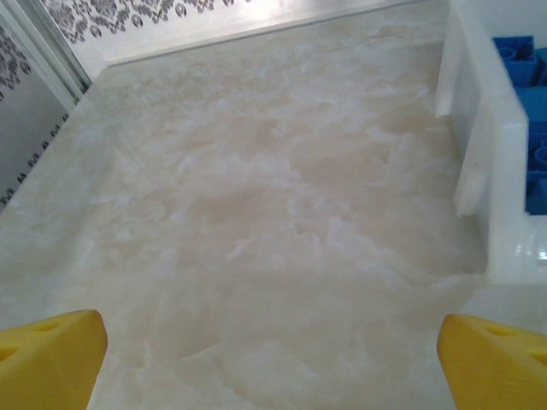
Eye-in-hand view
<question>Before grasping the white container located at (492, 111), should you move the gripper right? Reply YES or NO.</question>
<answer>YES</answer>
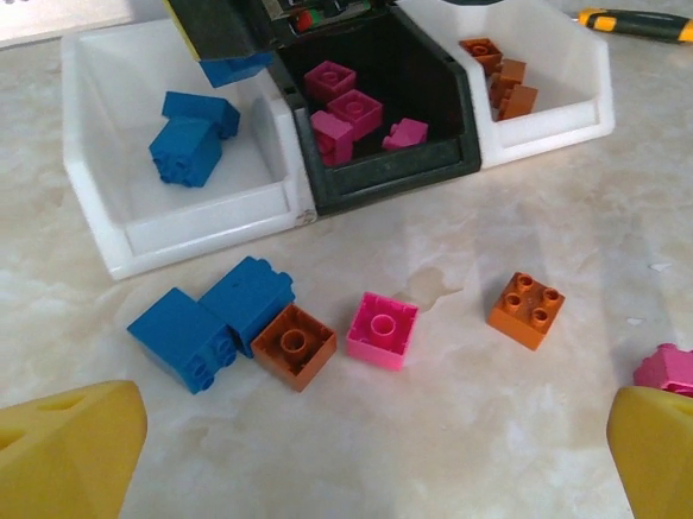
<question>Before grasping the white rectangular plastic tray located at (149, 225), should you move the gripper right? Reply YES or NO.</question>
<answer>NO</answer>
